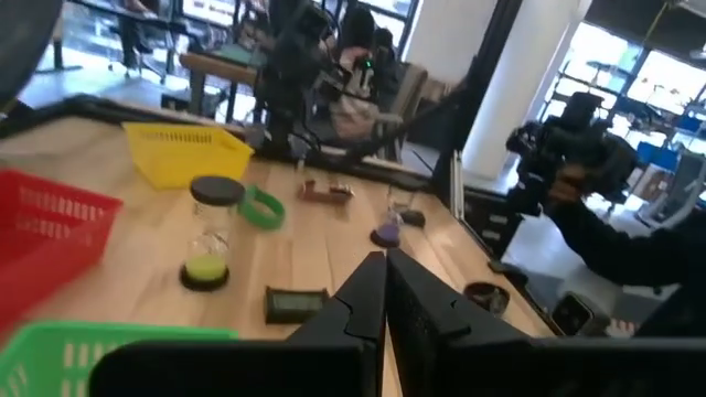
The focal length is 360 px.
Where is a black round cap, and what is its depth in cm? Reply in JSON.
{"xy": [216, 191], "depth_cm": 30.4}
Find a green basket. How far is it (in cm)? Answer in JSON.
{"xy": [52, 353], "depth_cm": 19.9}
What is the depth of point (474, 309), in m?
0.068
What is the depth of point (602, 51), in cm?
376.4
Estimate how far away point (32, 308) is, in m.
0.263
